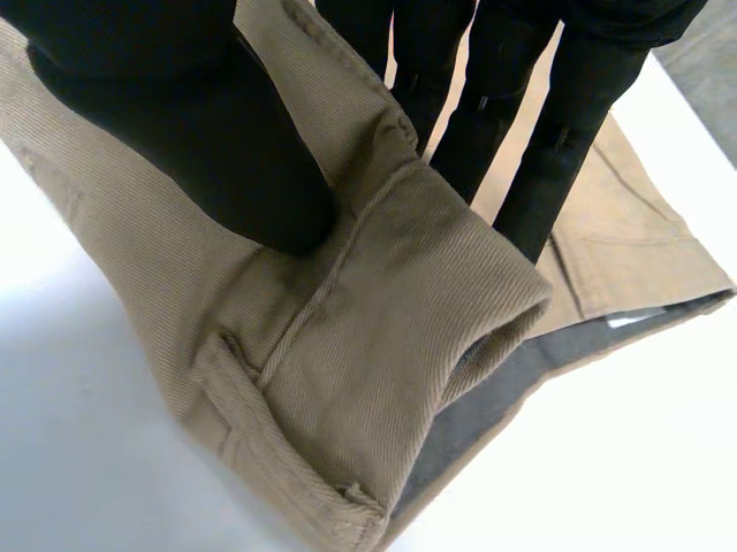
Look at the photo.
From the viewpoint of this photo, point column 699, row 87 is 57.2cm away.
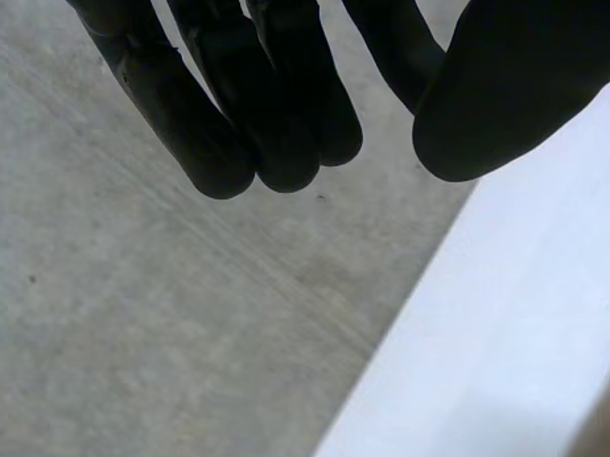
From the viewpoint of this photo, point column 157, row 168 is 52.9cm away.
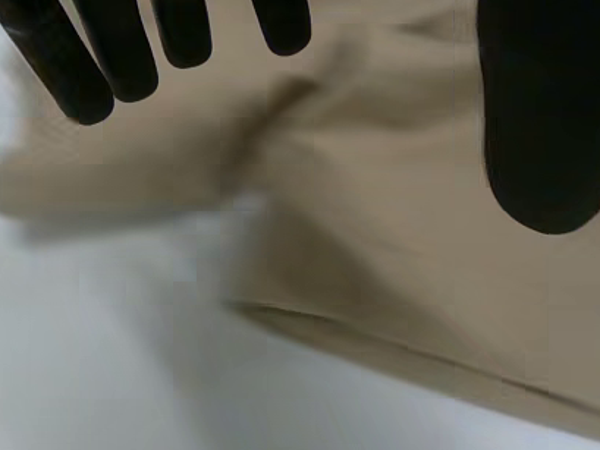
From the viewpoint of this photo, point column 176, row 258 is 27.3cm away.
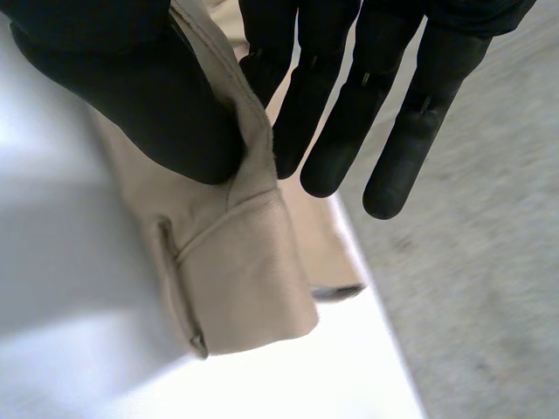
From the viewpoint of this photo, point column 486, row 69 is 51.6cm away.
